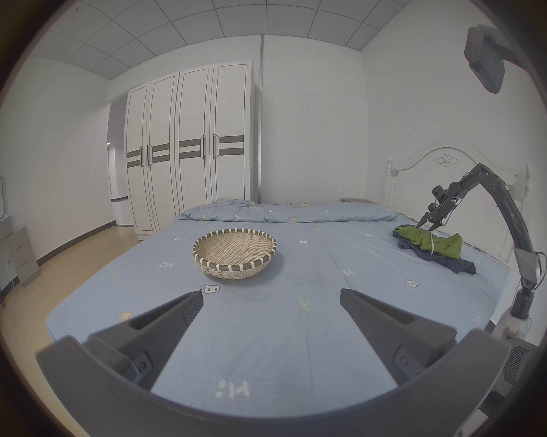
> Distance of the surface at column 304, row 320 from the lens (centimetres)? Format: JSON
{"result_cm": 27.7}
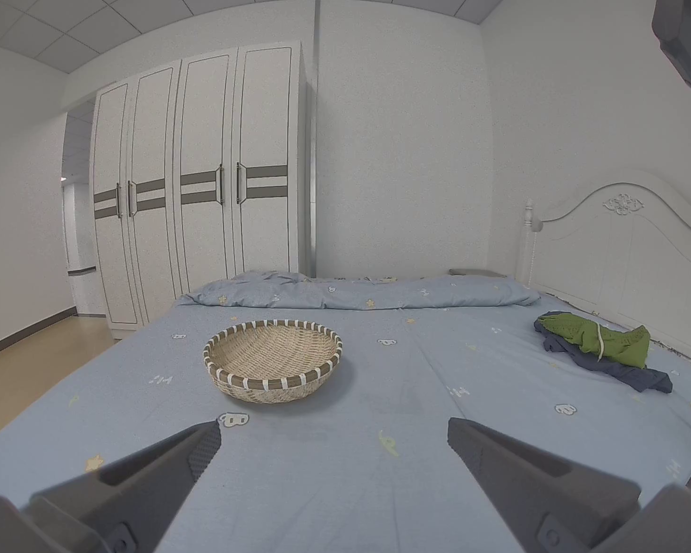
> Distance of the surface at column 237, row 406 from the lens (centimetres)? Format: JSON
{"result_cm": 36.5}
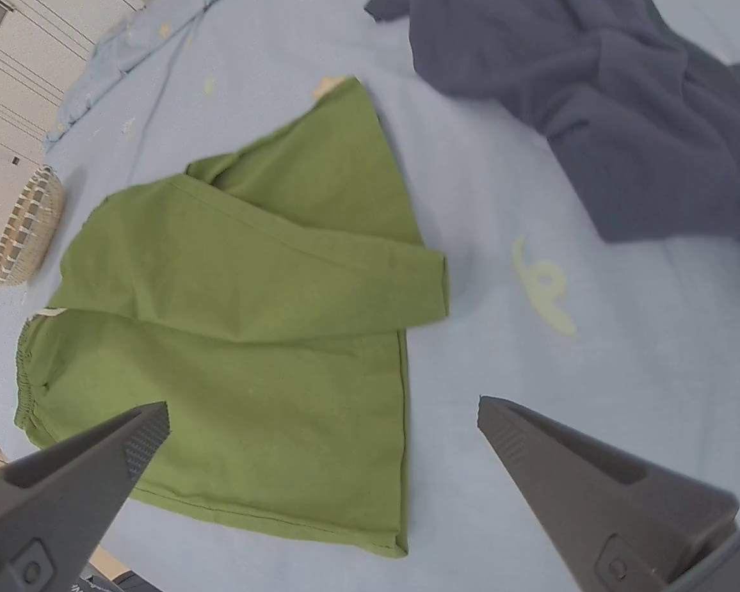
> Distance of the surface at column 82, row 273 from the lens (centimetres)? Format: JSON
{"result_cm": 26.1}
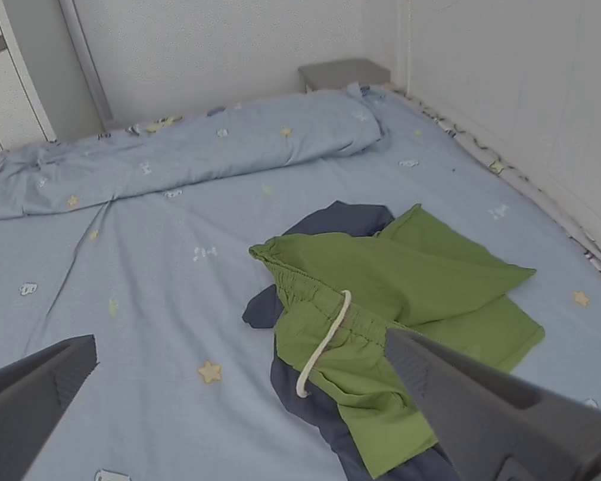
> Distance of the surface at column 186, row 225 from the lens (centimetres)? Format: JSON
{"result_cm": 64.5}
